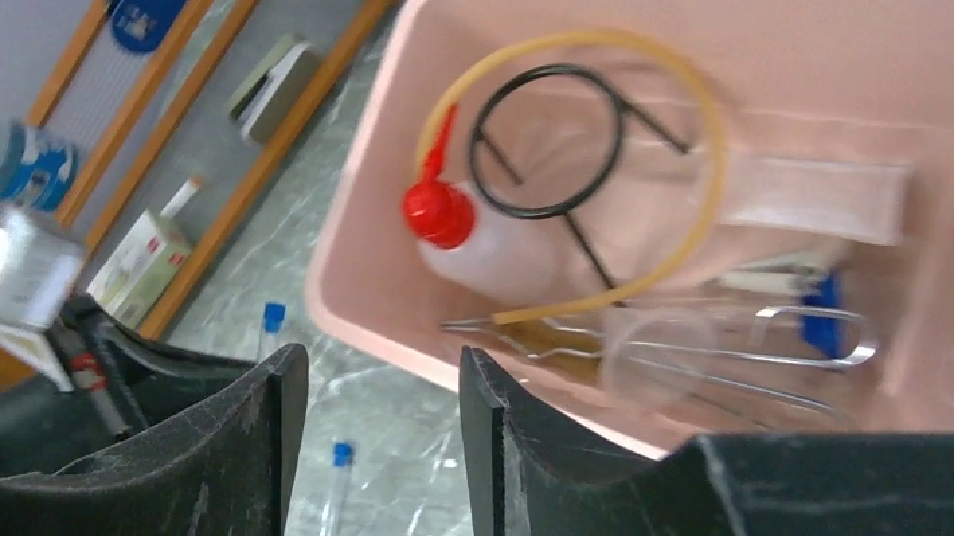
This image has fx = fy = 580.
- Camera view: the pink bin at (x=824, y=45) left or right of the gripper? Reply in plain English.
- Measured against the claw, the pink bin at (x=824, y=45) lies right.
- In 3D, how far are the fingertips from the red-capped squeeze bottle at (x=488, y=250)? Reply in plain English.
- The gap from the gripper tips to the red-capped squeeze bottle at (x=488, y=250) is around 0.188 m.
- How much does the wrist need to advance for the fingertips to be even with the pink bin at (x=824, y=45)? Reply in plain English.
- The along-axis distance from the fingertips to the pink bin at (x=824, y=45) works out to 0.161 m.
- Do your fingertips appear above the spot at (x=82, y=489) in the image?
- Yes.
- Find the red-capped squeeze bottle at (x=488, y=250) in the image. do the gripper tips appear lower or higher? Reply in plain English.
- The gripper tips are lower in the image.
